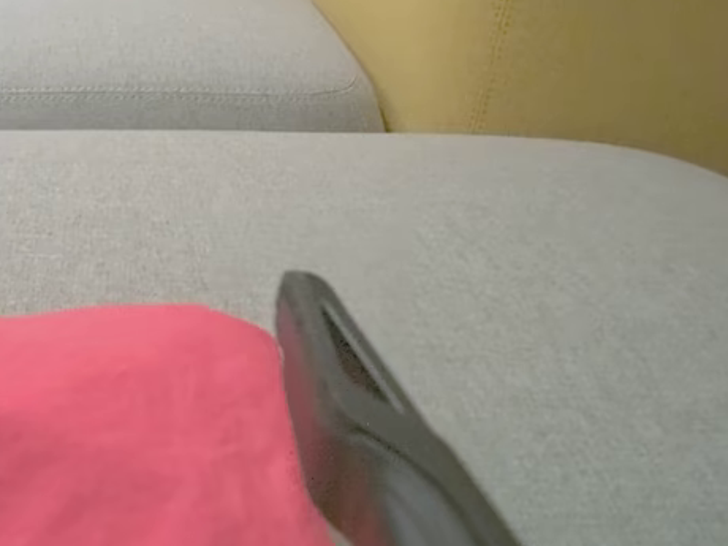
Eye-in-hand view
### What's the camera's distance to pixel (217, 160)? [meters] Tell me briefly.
Along the camera's viewing axis, pixel (217, 160) is 0.413 m out.

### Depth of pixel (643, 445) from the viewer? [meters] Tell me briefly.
Along the camera's viewing axis, pixel (643, 445) is 0.286 m out.

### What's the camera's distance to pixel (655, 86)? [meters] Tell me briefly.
The camera is separated from pixel (655, 86) by 0.659 m.

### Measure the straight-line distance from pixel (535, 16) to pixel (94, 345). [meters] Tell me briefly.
The distance separating pixel (535, 16) and pixel (94, 345) is roughly 0.502 m.

